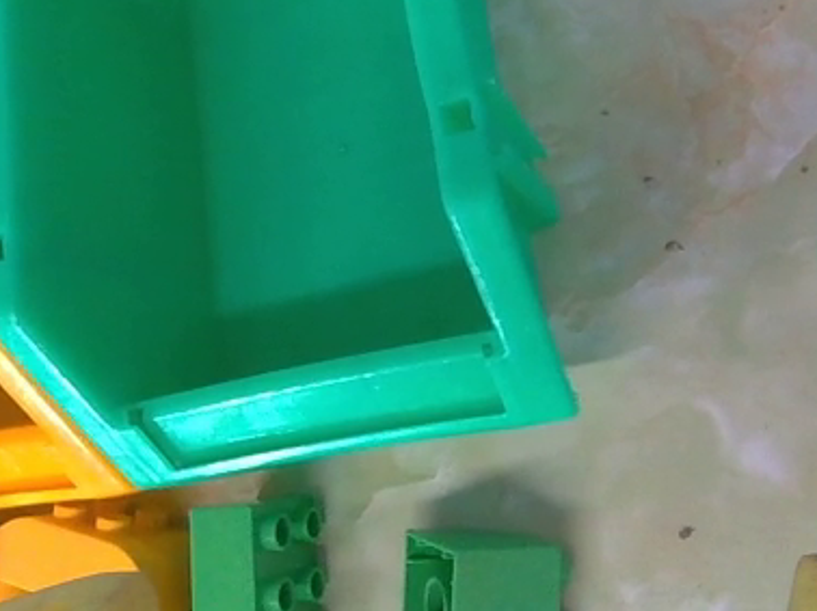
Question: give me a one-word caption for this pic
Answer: Bricks

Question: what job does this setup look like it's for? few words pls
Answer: Sorting toy bricks into bins

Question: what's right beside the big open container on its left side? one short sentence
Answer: An orange plastic bin is next to the green bin on its left.

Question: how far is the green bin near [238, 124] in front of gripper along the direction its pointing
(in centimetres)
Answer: 19.5 cm in the pointing direction.

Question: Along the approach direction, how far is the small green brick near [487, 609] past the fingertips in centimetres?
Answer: 7.5 cm from the fingertips.

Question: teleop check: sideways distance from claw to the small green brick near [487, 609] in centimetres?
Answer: It comes to 0.5 cm to the right.

